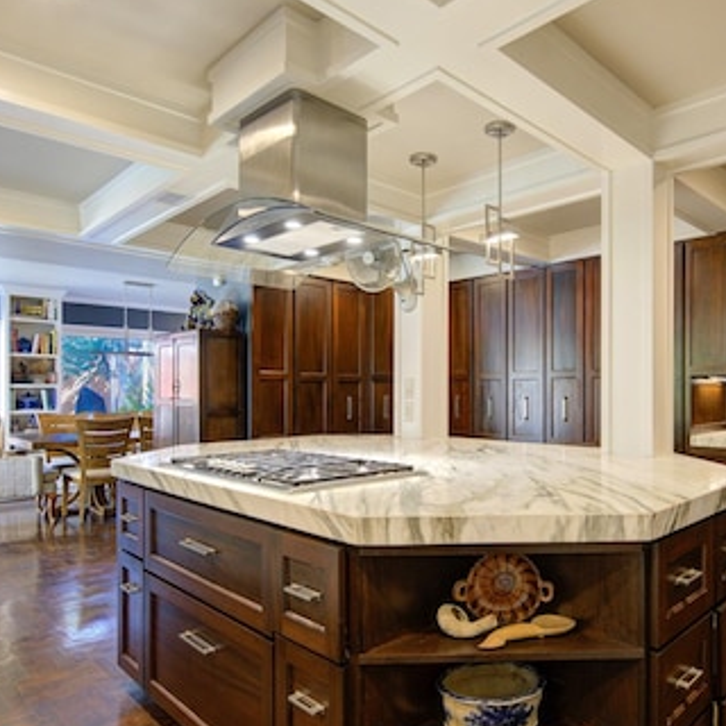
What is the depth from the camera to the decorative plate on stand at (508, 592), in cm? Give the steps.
Opposite edges: (451, 588), (554, 588)
Actual size across the view: about 25.8 cm
Size in pixels = 554 - 451 = 103 px
Focal length: about 590 px
Depth = focal length * actual size / size in pixels = 590 * 25.8 / 103 = 147.8 cm
